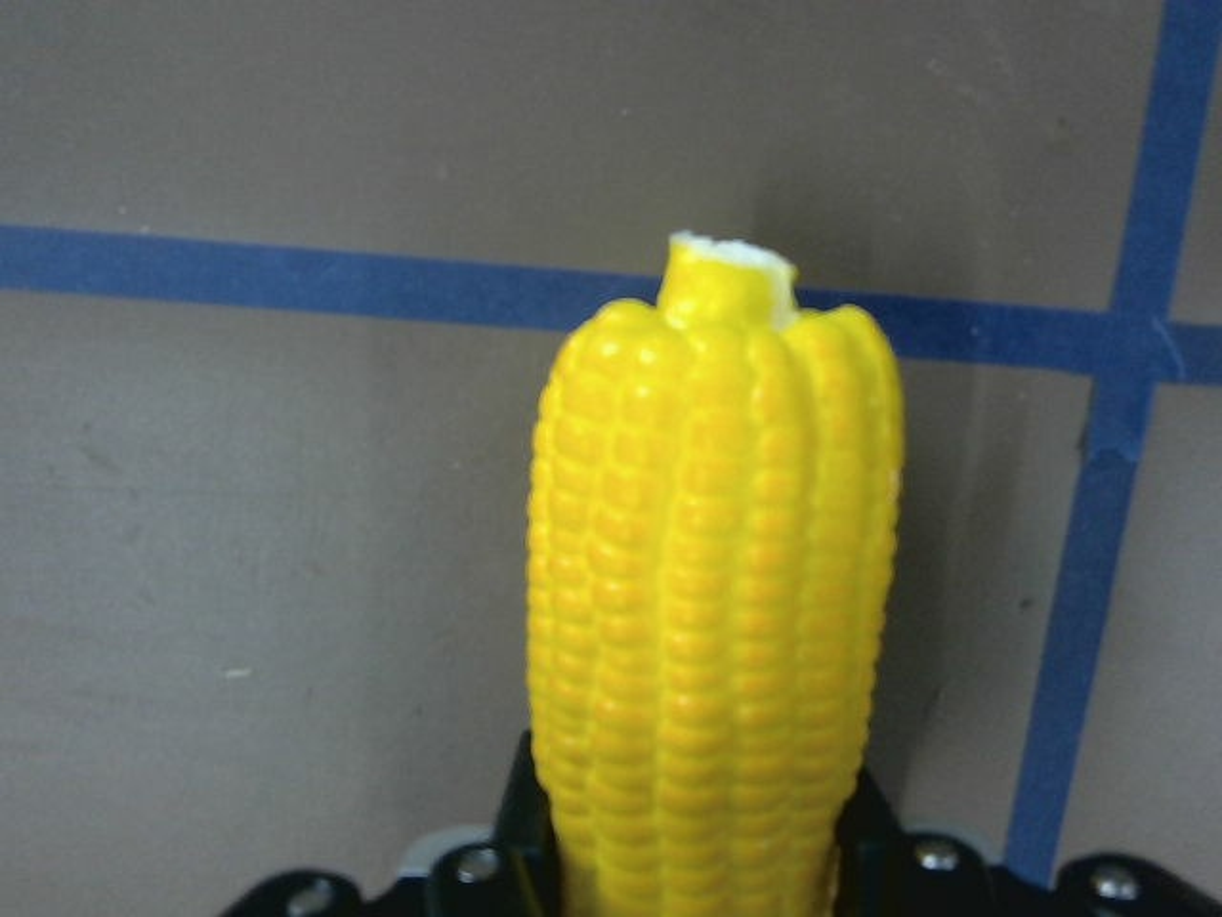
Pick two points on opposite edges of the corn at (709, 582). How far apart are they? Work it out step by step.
True span ≈ 4.8 cm
Edges: (530, 566), (884, 598)
Span in pixels = √((884 - 530)² + (598 - 566)²) = 355 px
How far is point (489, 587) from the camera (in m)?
0.156
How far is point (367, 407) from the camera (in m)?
0.149
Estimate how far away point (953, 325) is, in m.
0.147
